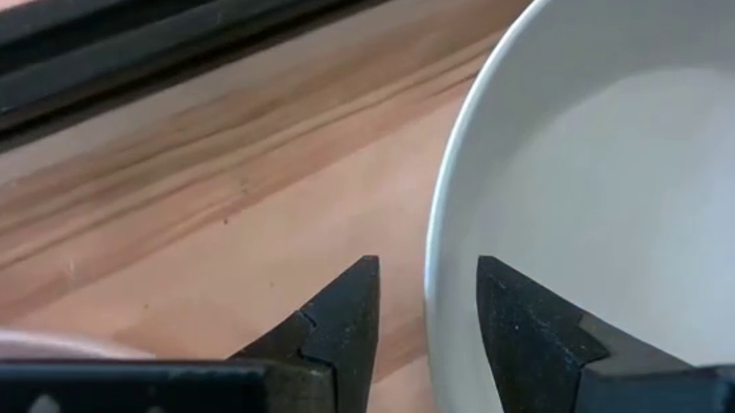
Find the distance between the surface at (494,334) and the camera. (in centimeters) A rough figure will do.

9 centimeters

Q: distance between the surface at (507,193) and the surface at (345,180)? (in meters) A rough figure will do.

0.05 meters

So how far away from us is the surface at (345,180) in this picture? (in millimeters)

118 millimeters

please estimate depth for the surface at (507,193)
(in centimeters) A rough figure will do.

12 centimeters

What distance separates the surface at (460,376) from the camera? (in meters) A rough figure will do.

0.12 meters

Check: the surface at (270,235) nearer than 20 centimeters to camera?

yes

